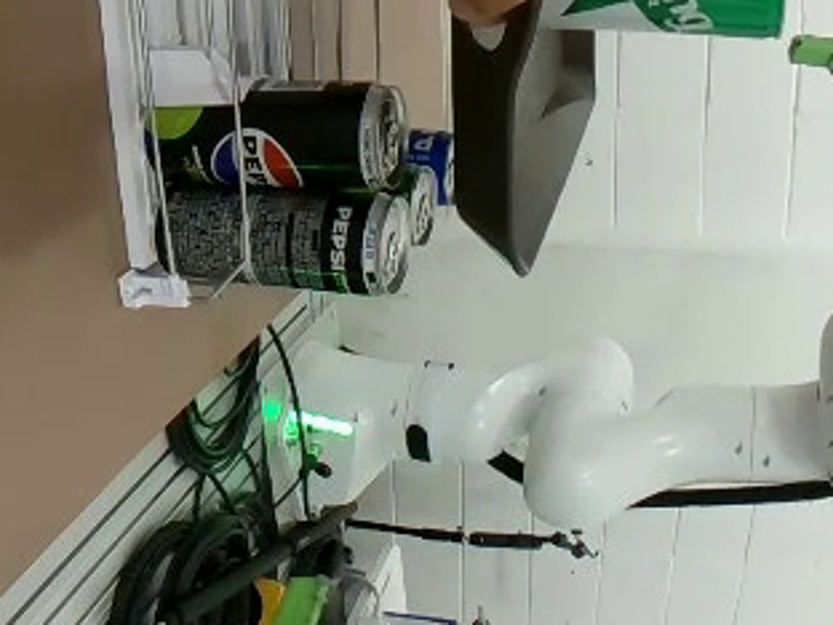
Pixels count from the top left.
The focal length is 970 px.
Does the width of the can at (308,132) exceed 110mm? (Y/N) N
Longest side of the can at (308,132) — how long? ~133mm
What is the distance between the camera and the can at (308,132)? ~474mm
